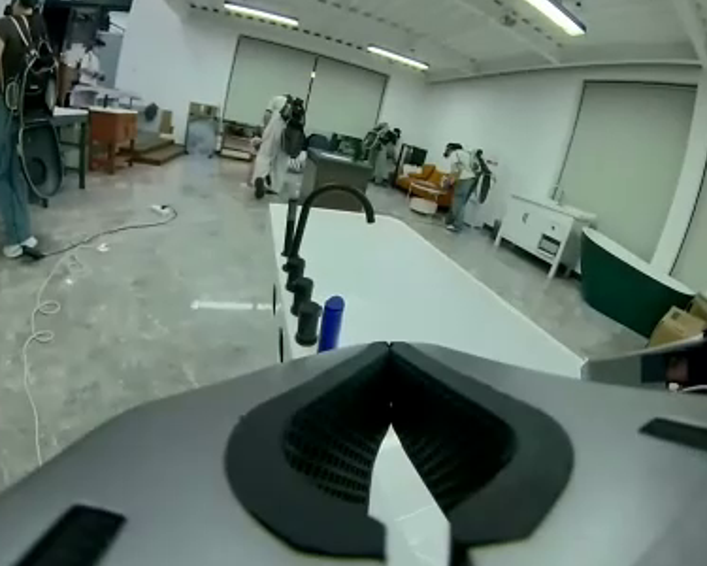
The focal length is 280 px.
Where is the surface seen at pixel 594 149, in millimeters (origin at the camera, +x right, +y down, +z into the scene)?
(3037, -1515, 2541)

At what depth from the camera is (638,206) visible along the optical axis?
86.73 inches

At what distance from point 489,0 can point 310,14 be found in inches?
120.75

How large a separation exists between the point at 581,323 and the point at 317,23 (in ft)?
18.649

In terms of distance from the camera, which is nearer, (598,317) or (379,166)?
(598,317)

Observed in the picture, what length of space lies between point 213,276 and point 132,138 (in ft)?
10.203

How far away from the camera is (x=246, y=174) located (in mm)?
4264

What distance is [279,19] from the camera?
3215mm

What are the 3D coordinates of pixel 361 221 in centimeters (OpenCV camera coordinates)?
(3.5, -31.1, 143.5)

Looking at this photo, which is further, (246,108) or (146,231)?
(246,108)

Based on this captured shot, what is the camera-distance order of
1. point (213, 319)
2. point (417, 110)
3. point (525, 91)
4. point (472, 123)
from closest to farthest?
point (213, 319)
point (525, 91)
point (472, 123)
point (417, 110)

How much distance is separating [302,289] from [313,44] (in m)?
5.536

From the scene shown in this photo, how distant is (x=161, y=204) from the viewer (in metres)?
2.458

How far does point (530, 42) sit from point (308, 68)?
12.781 feet

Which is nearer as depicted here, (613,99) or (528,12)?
(528,12)

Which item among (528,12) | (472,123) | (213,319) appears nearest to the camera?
(213,319)

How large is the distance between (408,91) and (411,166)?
1.574 m

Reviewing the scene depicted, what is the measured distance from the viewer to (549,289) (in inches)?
101.11

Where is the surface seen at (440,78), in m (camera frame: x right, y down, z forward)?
(1.708, -4.079, 4.555)

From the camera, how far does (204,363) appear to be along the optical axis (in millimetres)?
1180

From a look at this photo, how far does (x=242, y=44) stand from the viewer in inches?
153.40

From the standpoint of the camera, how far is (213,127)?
472.1cm

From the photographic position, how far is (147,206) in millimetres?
2343
